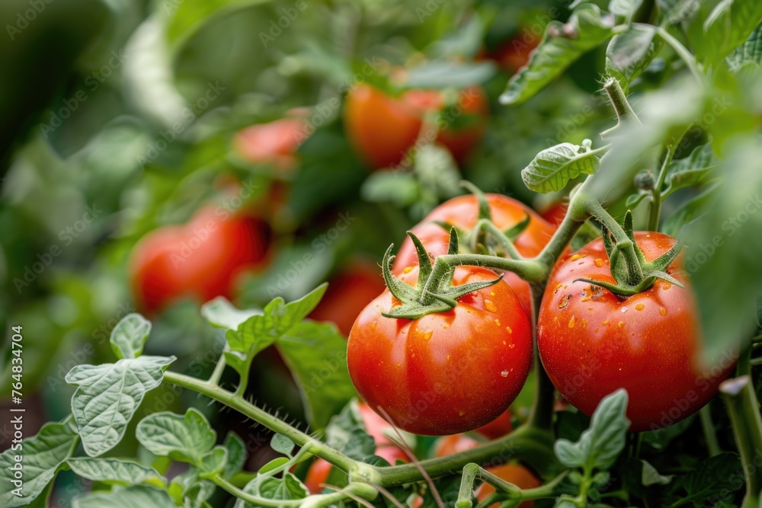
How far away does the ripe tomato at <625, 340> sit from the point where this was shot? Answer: about 14.8 inches
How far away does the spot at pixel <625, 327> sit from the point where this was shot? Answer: about 14.8 inches
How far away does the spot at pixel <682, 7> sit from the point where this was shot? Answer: about 17.9 inches
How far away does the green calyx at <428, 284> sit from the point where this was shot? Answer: about 15.6 inches
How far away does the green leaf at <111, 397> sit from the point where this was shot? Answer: about 15.9 inches
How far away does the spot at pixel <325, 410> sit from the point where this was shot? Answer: about 21.3 inches
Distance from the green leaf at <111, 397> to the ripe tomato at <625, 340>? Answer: about 7.6 inches
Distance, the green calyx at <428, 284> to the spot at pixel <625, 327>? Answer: about 2.9 inches
